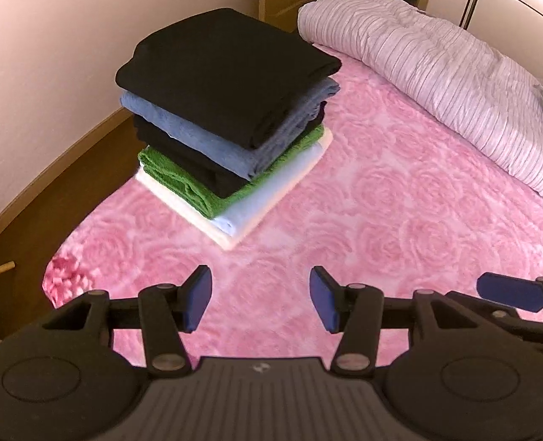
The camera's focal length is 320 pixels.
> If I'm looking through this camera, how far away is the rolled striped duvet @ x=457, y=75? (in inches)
About 26.0 in from the camera.
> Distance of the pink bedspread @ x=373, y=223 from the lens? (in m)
It's 0.577 m away.
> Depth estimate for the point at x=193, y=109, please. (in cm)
Somewhere near 33.8 cm.
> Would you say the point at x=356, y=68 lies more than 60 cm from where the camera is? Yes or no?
Yes.
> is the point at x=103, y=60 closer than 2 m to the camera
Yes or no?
Yes.
